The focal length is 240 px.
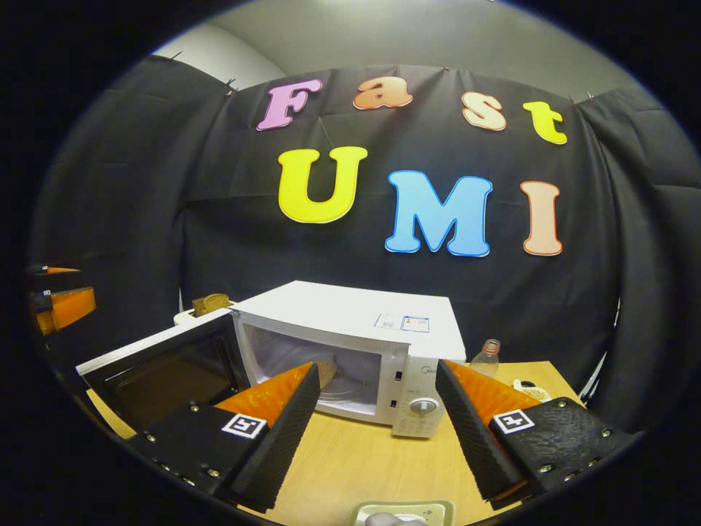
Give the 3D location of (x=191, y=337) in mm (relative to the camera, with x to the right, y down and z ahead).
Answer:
(-231, 116, 264)

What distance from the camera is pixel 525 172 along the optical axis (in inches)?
23.18

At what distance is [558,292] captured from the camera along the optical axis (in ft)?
1.83

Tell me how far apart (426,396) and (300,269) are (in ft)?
2.06

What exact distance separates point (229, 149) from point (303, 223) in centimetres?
54.5

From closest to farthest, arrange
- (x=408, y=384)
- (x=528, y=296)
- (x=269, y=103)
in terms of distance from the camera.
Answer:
(x=408, y=384) → (x=528, y=296) → (x=269, y=103)

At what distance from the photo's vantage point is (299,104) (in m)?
0.78

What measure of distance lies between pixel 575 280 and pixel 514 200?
0.40 metres

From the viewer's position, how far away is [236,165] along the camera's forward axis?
32.02 inches

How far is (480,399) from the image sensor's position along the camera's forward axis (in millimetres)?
78

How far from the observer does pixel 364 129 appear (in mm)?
727

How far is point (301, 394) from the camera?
0.10 meters

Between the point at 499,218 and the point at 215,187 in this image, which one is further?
the point at 215,187

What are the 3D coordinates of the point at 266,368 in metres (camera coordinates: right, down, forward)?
(-0.176, 0.239, 0.410)

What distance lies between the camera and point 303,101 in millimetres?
777

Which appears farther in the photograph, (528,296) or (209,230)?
(209,230)

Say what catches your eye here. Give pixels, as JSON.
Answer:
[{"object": "microwave", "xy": [351, 351]}, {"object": "table", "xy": [358, 460]}, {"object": "small dish", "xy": [402, 513]}]

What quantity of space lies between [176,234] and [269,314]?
0.76 metres
